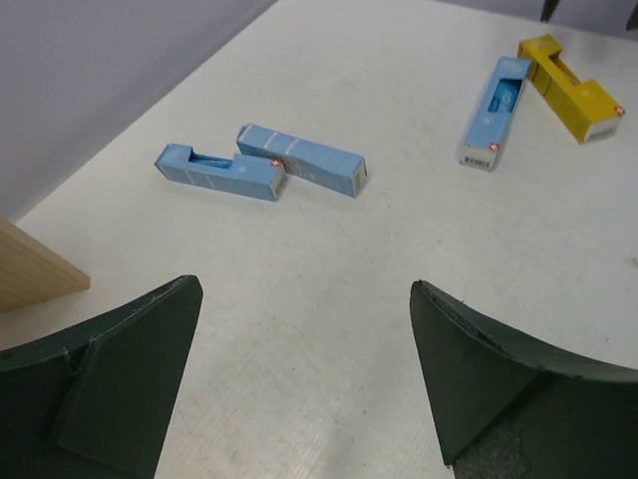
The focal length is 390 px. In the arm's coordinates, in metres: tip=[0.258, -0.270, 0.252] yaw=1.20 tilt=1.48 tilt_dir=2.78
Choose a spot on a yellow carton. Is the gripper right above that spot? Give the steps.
Yellow carton: pixel (590, 114)
Spot straight below the gripper: (349, 410)
Error right in the image ≈ 0.271 m
Error up in the image ≈ 0.282 m
Image right, in the arm's axes = (cos(yaw), sin(yaw)) = (cos(1.20), sin(1.20)) = (0.362, 0.932)
Image up, in the arm's axes = (-sin(yaw), cos(yaw)) = (-0.932, 0.362)
Move = error right * image right + error up * image up = 0.271 * (0.362, 0.932) + 0.282 * (-0.932, 0.362) = (-0.165, 0.355) m
Goal = tip + move = (0.258, -0.270) + (-0.165, 0.355) = (0.093, 0.085) m
Distance to move = sqrt((-0.165)^2 + 0.355^2) = 0.391 m
Lined up (within 0.02 m)? 0.391 >= 0.02, so no
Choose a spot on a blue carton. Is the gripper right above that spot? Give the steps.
Blue carton: pixel (329, 167)
Spot straight below the gripper: (349, 410)
Error right in the image ≈ -0.011 m
Error up in the image ≈ 0.241 m
Image right, in the arm's axes = (cos(yaw), sin(yaw)) = (cos(1.20), sin(1.20)) = (0.362, 0.932)
Image up, in the arm's axes = (-sin(yaw), cos(yaw)) = (-0.932, 0.362)
Move = error right * image right + error up * image up = -0.011 * (0.362, 0.932) + 0.241 * (-0.932, 0.362) = (-0.229, 0.077) m
Goal = tip + move = (0.258, -0.270) + (-0.229, 0.077) = (0.029, -0.193) m
Distance to move = sqrt((-0.229)^2 + 0.077^2) = 0.242 m
Lined up (within 0.02 m)? 0.242 >= 0.02, so no
